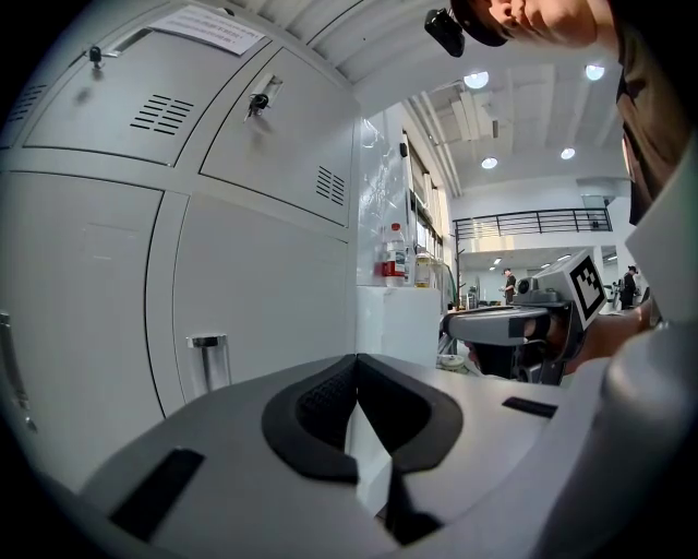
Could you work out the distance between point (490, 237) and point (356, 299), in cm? 622.0 centimetres
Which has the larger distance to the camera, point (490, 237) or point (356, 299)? Point (490, 237)
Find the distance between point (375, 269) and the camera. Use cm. 54.2 centimetres
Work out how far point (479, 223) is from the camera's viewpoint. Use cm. 458.7 centimetres
